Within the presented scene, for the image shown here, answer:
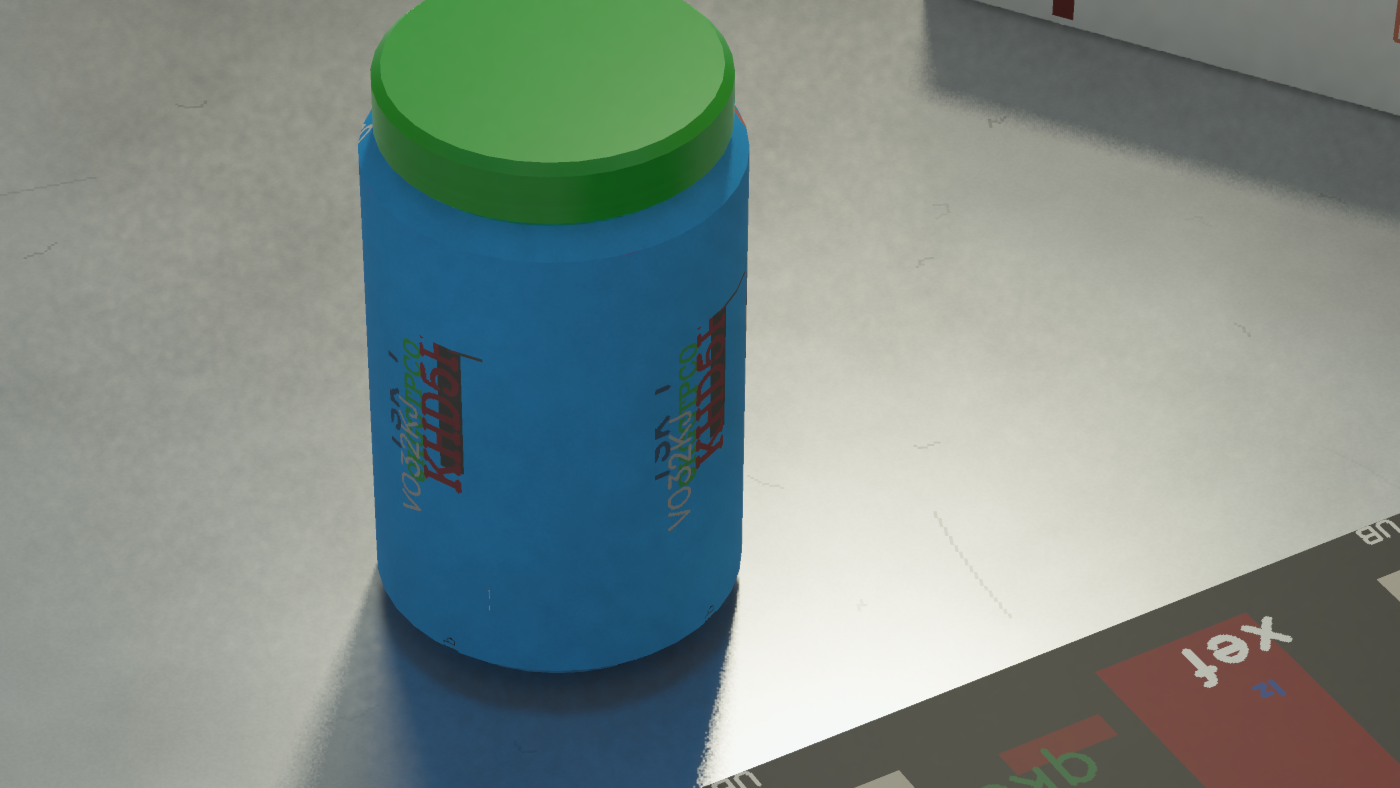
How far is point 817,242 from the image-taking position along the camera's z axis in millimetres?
1071

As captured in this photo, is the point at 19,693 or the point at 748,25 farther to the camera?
the point at 748,25

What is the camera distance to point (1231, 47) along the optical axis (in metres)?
1.123

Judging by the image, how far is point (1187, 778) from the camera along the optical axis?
897 mm

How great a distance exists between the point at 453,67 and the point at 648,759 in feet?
0.487

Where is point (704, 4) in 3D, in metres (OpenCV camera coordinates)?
(0.001, -0.098, 1.149)

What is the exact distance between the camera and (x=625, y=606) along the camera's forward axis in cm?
93.6

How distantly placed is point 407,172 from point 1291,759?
8.23 inches

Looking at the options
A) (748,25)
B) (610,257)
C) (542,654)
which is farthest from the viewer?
(748,25)

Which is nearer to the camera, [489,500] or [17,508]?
[489,500]

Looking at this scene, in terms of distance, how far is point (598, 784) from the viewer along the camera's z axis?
926mm

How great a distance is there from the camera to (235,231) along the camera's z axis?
107.2 centimetres

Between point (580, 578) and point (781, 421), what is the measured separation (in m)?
0.104

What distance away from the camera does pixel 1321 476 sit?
100.5cm

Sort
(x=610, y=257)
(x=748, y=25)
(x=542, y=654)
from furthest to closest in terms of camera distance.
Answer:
(x=748, y=25), (x=542, y=654), (x=610, y=257)

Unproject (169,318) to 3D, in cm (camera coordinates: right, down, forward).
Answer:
(-12.2, -1.7, 104.6)

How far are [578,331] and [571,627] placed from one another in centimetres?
7.7

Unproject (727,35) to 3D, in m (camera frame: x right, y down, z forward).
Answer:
(0.007, -0.089, 1.138)

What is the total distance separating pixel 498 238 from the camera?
2.886 ft

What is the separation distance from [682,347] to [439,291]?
1.98 inches

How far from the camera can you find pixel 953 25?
3.750 ft

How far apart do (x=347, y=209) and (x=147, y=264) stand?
5.0cm
